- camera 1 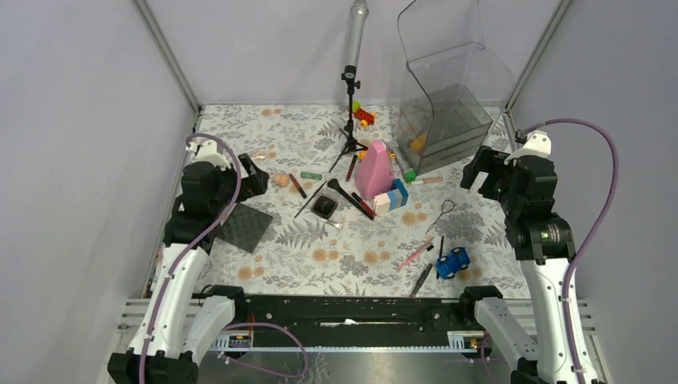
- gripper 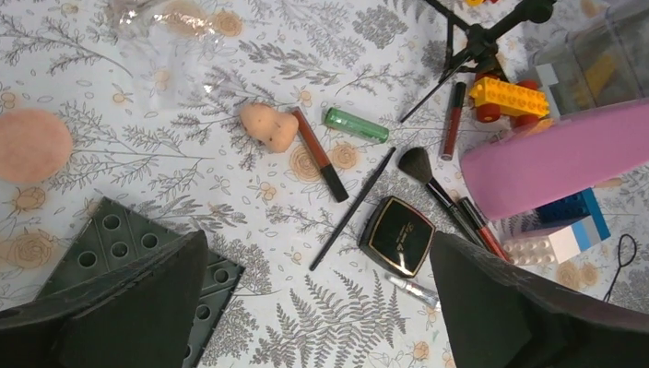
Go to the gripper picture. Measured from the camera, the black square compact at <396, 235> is 39.3cm away.
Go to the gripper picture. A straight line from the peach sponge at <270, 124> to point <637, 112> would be 30.9cm long.
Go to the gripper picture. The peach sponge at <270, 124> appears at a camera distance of 35.4cm.
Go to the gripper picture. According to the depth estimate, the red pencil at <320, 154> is 39.0cm from the camera.
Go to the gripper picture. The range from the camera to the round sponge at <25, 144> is 30.3cm.
